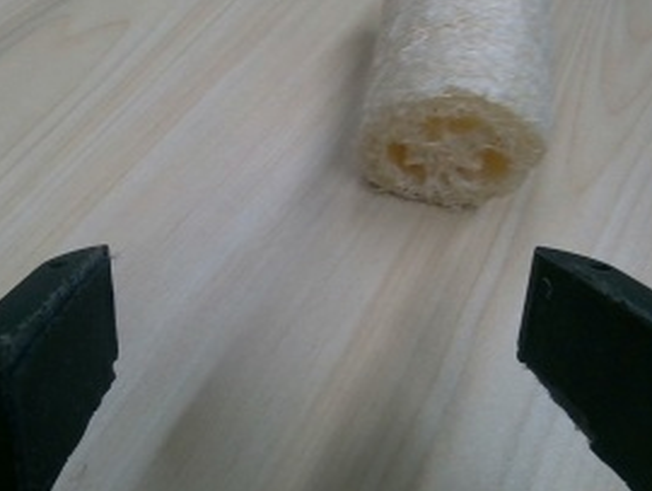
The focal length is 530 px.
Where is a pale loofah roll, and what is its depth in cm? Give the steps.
Pixel: (455, 114)
Opposite edges: (371, 77), (550, 80)
Size in pixels = sqrt((550 - 371)^2 + (80 - 77)^2) = 179 px
True size ≈ 4.3 cm
Distance = focal length * true size / size in pixels = 530 * 4.3 / 179 = 12.7 cm
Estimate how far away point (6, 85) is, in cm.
17.9
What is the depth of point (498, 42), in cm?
12.4
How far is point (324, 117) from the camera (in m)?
0.17
